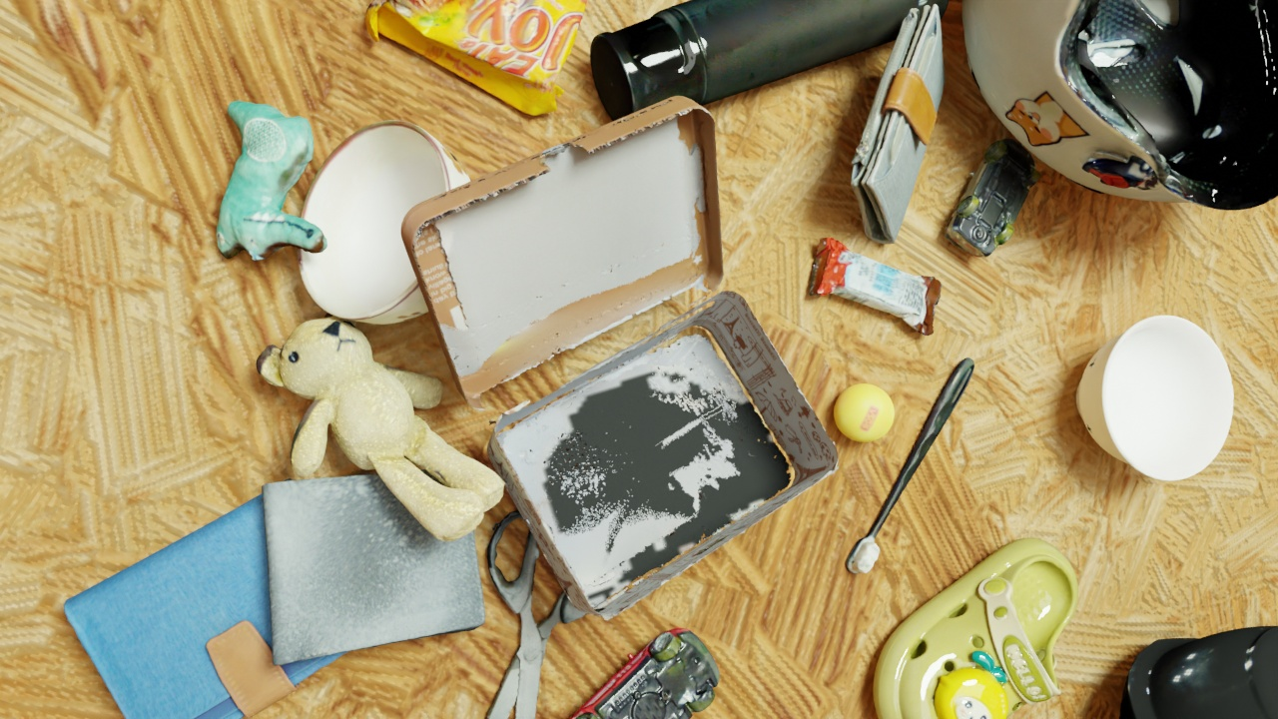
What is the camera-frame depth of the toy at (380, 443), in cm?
51.2
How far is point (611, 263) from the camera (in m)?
0.465
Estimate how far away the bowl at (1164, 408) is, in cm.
68.1
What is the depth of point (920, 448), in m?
0.646
